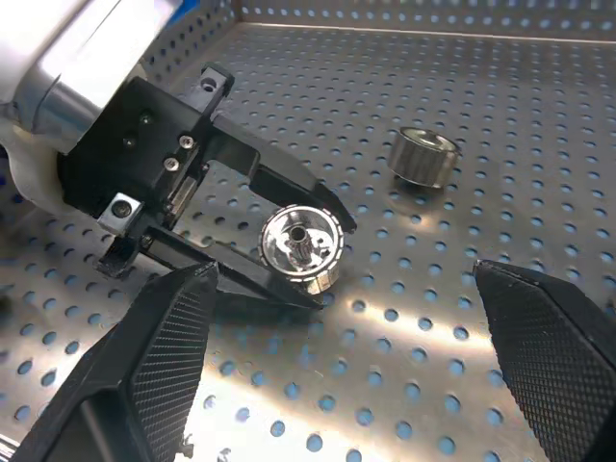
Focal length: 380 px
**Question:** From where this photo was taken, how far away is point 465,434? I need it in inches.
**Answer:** 6.7

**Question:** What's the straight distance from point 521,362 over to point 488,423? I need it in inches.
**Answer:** 4.6

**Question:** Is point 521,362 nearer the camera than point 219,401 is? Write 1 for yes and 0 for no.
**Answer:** 1

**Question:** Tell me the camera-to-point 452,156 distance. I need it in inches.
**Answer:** 10.1

